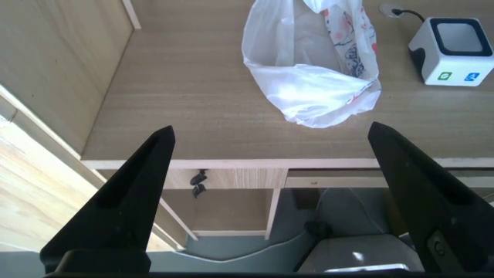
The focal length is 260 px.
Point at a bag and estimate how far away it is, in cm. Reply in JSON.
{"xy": [309, 46], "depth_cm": 49.3}
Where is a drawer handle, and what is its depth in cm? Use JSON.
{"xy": [199, 177], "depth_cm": 40.4}
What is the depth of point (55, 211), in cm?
52.2
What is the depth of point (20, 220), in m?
0.57
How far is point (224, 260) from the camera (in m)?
0.94
